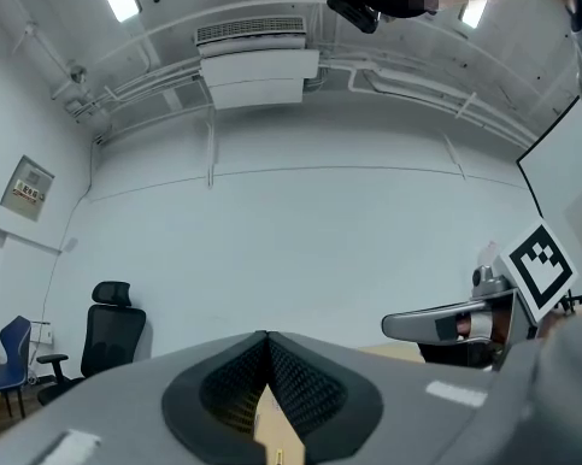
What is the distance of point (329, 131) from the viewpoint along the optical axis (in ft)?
5.389

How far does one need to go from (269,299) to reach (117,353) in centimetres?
110.5

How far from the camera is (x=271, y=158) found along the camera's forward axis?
1.495 metres

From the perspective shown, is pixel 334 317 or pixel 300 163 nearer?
pixel 334 317

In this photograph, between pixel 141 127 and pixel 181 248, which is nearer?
pixel 181 248

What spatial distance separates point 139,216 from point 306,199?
143.4cm

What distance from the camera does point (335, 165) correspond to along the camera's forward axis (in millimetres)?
1491

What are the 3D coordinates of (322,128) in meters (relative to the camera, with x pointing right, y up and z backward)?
(0.319, 1.004, -1.657)

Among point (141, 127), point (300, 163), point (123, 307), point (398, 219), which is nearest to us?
point (123, 307)

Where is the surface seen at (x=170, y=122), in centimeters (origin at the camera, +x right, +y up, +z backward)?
(-136.0, 134.0, -169.2)

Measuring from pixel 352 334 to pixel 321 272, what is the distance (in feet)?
1.465

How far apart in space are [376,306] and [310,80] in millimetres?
1895

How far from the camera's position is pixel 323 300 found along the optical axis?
1113 mm

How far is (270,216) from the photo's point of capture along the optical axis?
4.269ft

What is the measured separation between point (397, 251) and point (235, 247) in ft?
3.792

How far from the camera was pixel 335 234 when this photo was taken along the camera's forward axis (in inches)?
50.17

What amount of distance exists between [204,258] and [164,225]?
0.471 metres

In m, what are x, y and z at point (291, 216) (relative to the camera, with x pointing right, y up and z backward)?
(0.001, 0.117, -1.307)

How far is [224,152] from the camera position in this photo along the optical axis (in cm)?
151.5

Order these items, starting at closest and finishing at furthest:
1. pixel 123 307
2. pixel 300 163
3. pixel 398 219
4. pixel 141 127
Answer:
pixel 123 307 < pixel 398 219 < pixel 300 163 < pixel 141 127

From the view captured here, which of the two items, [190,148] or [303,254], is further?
[190,148]

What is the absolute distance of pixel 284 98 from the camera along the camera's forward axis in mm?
1487

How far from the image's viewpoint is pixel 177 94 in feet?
4.853
